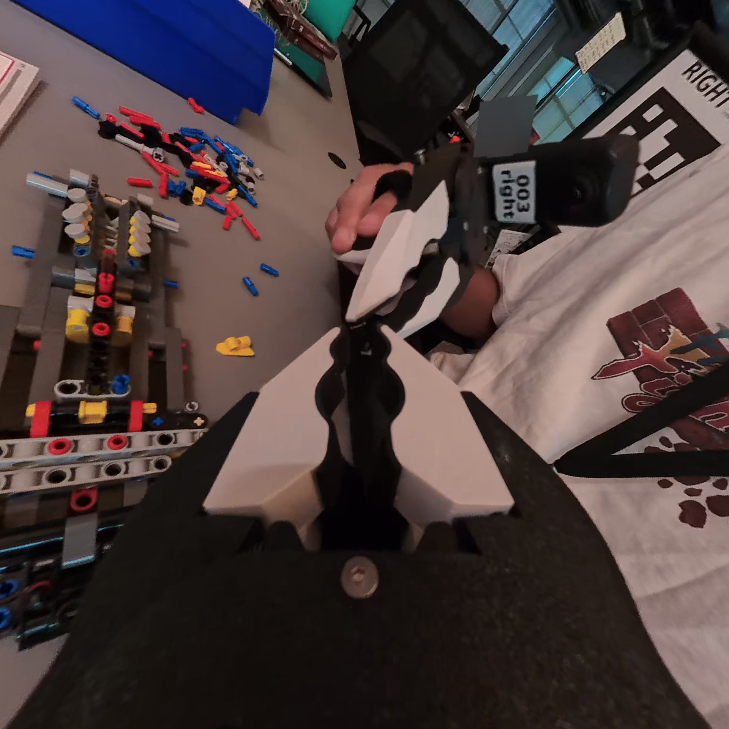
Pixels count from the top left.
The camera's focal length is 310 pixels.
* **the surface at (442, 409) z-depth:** 3.5in.
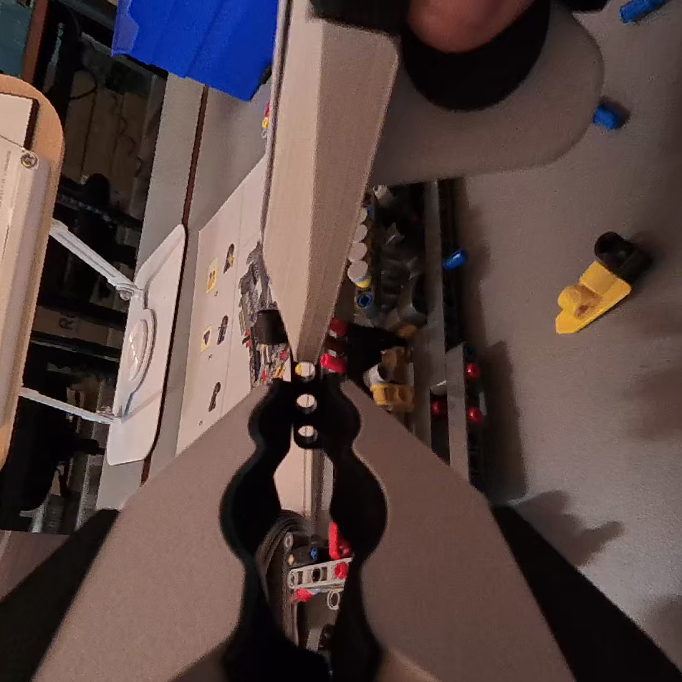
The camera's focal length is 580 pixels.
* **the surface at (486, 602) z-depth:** 2.9in.
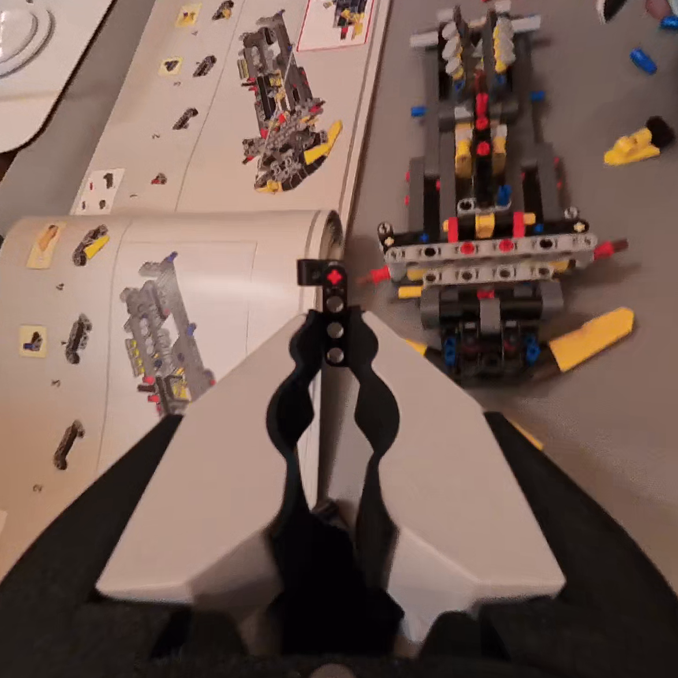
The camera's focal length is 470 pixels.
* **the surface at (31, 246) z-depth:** 10.4in.
